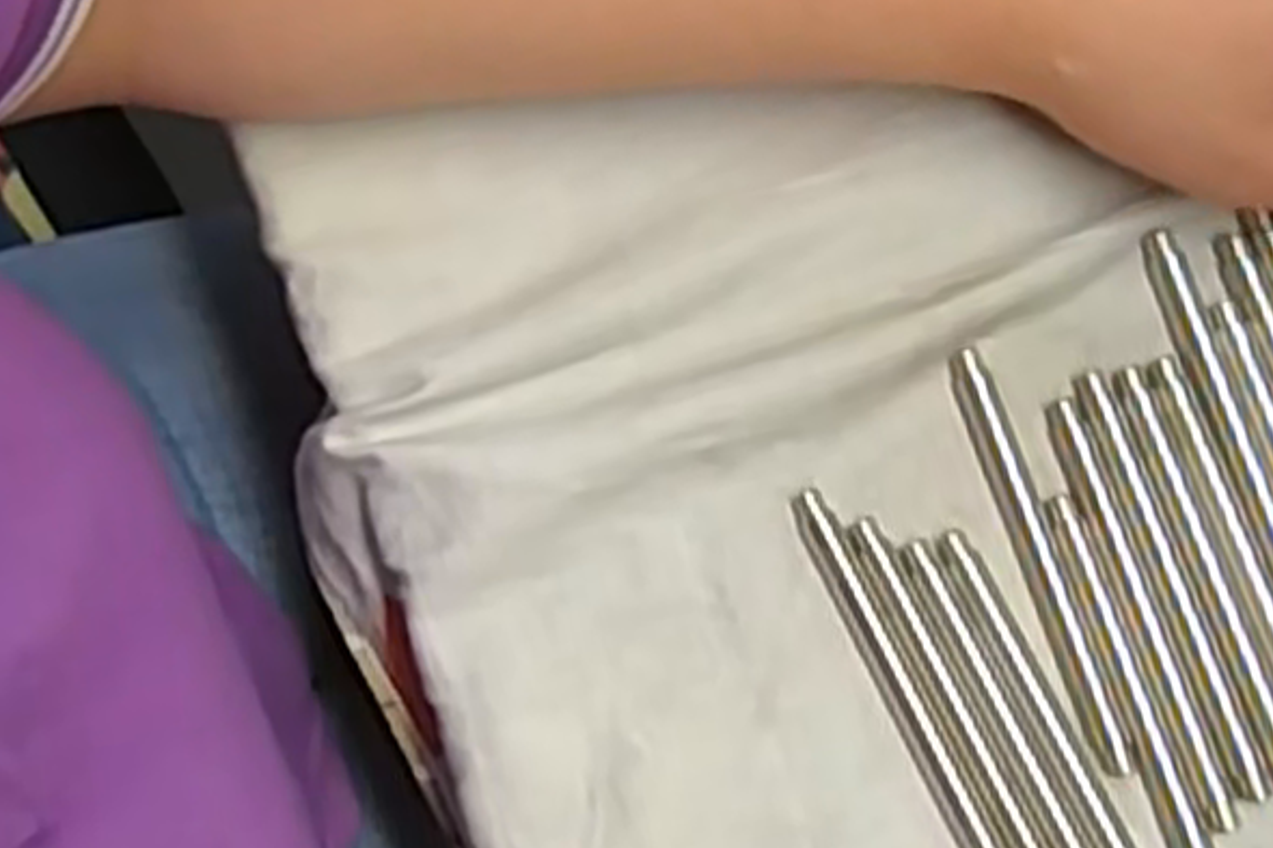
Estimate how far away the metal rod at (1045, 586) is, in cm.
34.8
